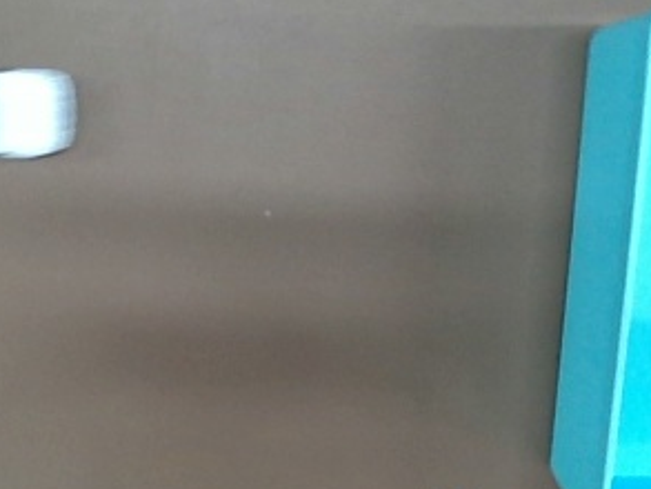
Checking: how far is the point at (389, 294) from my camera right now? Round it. 57 centimeters
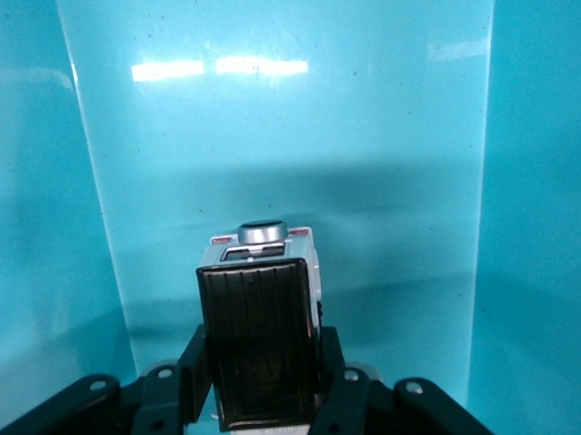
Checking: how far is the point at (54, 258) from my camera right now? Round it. 16 centimeters
